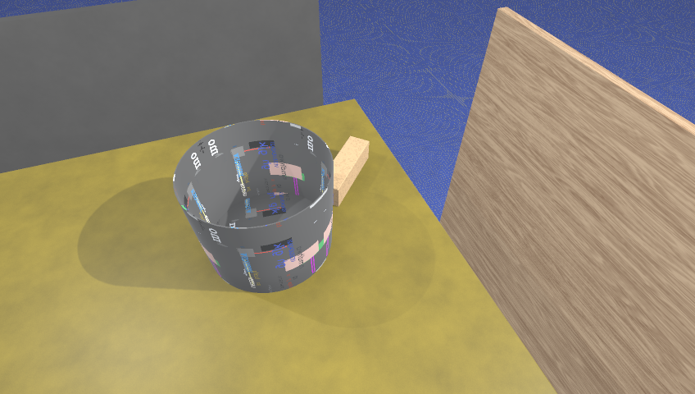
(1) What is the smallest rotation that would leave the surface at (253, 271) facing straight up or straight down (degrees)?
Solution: 87°.
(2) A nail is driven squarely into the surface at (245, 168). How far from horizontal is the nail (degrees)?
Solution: 3°.
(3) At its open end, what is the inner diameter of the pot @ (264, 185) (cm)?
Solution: 16.7 centimeters.
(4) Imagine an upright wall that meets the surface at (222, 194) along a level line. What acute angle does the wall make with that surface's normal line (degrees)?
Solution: 87°.
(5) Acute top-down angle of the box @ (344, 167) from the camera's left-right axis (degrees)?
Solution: 66°.
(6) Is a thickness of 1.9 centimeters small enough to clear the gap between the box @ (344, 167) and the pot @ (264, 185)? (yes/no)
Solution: No.
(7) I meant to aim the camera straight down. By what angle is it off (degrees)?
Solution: 43°.
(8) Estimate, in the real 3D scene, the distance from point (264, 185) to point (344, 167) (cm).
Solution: 11.7 centimeters.
